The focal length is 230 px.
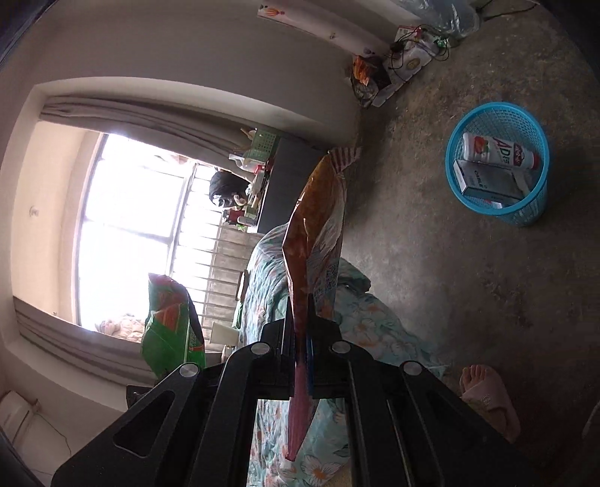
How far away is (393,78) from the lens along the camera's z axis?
830 millimetres

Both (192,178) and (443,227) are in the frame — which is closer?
(443,227)

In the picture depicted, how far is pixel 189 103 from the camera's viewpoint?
1.137 m

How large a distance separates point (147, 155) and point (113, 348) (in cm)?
216.0

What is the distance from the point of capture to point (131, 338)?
5.687ft

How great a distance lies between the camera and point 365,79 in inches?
33.36

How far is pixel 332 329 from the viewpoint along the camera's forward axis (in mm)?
92

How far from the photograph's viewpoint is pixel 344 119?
1213 millimetres

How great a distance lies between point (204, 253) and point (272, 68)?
6.566 ft

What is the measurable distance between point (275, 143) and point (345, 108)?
489 millimetres

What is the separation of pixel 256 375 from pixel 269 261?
1.559 feet

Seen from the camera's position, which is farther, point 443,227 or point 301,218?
point 443,227

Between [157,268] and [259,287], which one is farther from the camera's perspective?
[157,268]

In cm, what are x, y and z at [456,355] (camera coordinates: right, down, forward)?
(44.2, 29.8, 47.4)

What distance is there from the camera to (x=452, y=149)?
406mm

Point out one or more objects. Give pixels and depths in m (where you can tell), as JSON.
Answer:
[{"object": "white bottle", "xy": [499, 150]}, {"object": "blue mesh basket", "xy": [456, 150]}, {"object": "small box", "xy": [488, 180], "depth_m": 0.335}, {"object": "orange snack bag", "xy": [315, 232]}]

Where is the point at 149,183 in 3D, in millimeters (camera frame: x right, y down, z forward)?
(-1762, -765, 2265)

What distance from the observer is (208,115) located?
1.263 meters
